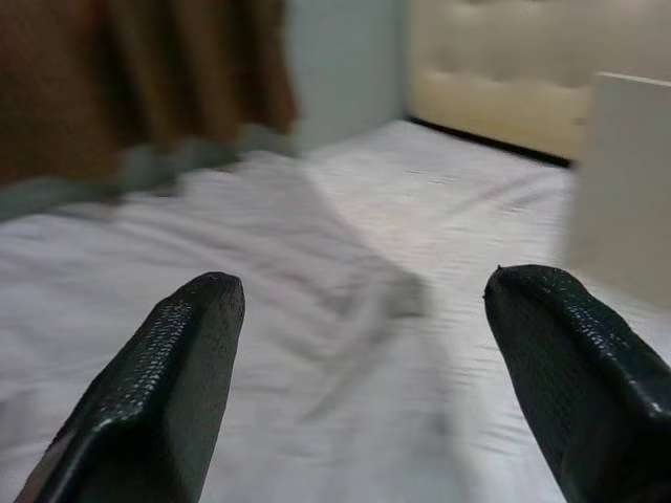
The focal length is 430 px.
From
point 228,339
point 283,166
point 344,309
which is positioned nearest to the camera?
point 228,339

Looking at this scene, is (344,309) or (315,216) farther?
(315,216)

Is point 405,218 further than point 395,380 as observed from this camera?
Yes

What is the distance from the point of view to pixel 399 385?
391 mm

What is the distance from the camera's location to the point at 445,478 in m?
0.326

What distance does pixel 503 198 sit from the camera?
79.0 centimetres

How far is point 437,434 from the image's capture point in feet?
1.147

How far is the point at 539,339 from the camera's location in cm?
7.8

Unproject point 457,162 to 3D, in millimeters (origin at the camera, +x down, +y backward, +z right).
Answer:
(-196, -931, 264)

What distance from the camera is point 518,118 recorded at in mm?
890

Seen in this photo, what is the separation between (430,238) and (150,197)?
58.4cm

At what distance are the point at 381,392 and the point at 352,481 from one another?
0.086 m

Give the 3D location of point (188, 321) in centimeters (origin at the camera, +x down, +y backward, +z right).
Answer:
(1.2, -7.2, -2.6)

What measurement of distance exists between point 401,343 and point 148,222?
58.4 centimetres

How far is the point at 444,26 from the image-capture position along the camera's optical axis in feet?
3.164

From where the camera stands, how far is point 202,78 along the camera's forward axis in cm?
82.7

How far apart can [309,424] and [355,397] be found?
0.049 meters

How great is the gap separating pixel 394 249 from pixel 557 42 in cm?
51.4

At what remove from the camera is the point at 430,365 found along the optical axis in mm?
410

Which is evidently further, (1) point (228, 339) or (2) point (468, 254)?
(2) point (468, 254)

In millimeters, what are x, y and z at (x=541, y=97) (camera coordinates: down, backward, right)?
(-307, -838, 407)

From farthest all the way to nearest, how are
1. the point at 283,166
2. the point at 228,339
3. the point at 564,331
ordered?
the point at 283,166 → the point at 228,339 → the point at 564,331

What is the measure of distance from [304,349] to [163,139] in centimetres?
56.9
